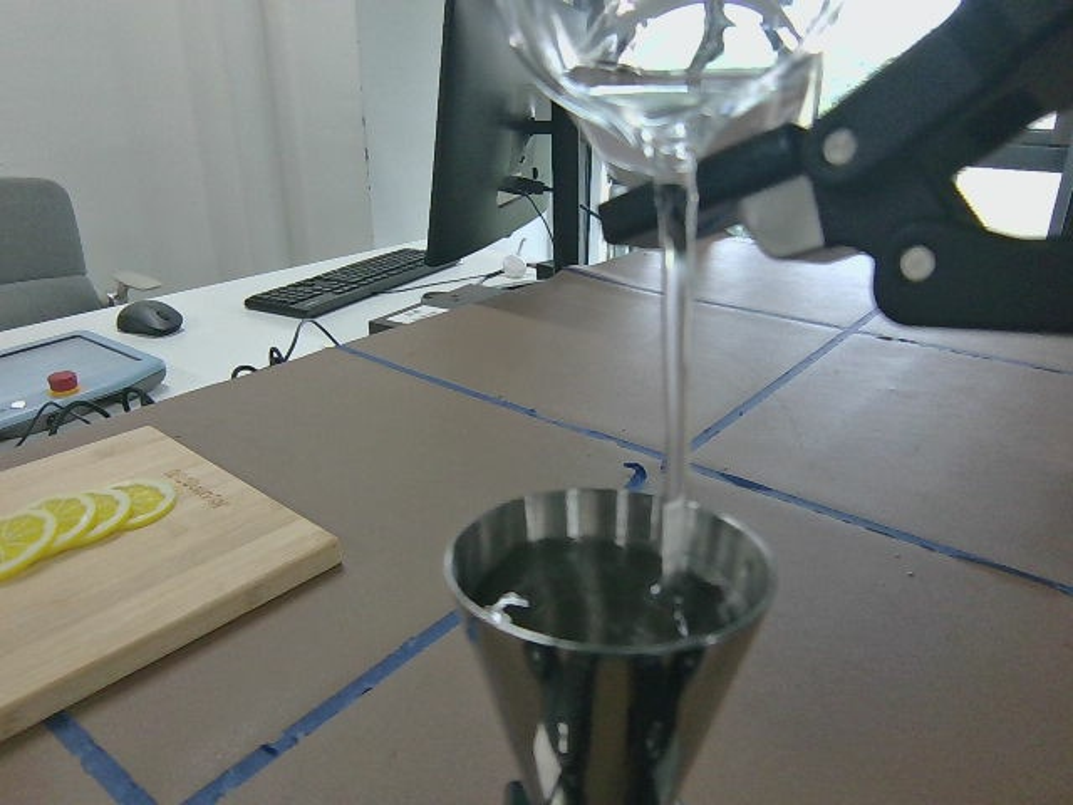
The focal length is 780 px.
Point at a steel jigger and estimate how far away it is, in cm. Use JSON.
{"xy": [609, 708], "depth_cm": 11.1}
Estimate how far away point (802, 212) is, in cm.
12.3
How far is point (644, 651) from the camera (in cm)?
10.4
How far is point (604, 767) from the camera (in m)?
0.119
